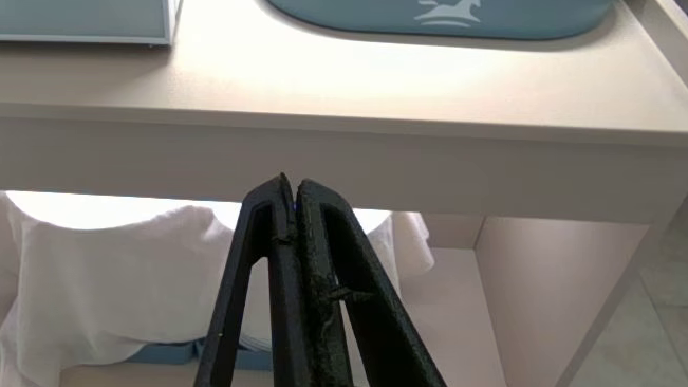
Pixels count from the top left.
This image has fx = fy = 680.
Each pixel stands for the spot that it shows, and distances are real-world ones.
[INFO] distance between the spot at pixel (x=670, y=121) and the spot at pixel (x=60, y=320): 69.4 centimetres.
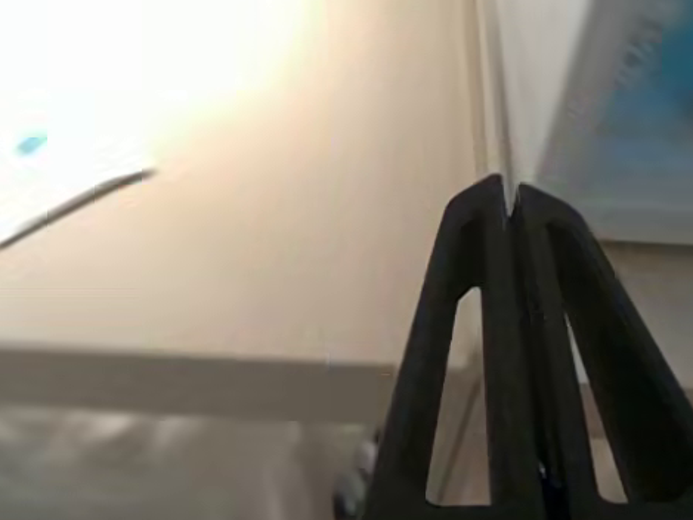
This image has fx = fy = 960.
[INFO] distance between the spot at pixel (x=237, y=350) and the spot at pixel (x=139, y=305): 7.3 centimetres.
